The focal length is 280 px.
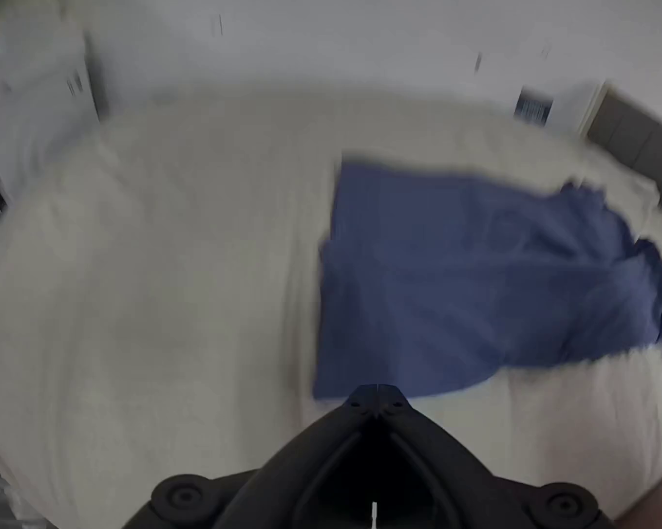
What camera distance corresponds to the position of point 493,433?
0.166m

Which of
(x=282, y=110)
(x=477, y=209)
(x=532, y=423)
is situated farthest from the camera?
(x=282, y=110)

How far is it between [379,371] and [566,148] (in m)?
0.896

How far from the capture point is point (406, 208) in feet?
1.090

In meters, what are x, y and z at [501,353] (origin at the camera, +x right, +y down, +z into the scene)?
(0.150, 0.080, 0.206)

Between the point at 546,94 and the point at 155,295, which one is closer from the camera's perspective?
the point at 155,295

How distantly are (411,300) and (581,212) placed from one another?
1.274 feet

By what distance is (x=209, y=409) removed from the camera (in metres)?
0.186

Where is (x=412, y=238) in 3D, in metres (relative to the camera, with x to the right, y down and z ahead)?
(0.090, -0.029, 0.297)

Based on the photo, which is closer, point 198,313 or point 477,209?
point 198,313

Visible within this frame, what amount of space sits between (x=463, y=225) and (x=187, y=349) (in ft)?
1.081

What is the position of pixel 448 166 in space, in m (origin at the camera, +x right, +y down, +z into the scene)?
(0.194, -0.169, 0.418)

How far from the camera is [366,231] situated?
30.2 centimetres

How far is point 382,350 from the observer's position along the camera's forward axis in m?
0.214

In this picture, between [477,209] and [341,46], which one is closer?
[477,209]

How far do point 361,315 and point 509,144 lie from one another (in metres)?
0.603

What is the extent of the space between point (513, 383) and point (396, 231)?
0.202 meters

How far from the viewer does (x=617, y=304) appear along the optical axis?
22.3cm

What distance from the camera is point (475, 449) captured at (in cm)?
16.0

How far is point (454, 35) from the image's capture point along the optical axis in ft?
2.232

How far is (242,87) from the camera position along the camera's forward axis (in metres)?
0.770

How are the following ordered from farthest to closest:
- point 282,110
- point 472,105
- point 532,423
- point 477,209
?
point 472,105
point 282,110
point 477,209
point 532,423

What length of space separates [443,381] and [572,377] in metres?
0.150
